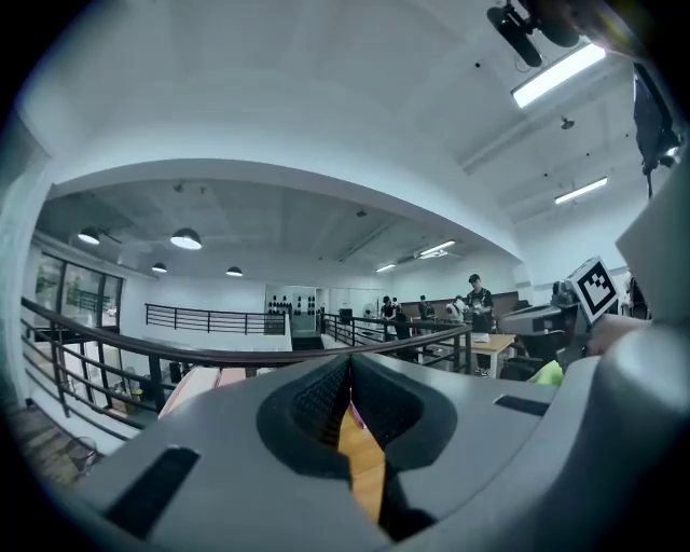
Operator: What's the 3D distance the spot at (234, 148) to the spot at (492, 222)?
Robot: 11.6 ft
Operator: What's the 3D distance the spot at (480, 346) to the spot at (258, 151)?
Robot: 8.8 ft
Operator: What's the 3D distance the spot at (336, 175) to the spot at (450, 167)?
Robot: 6.7 ft
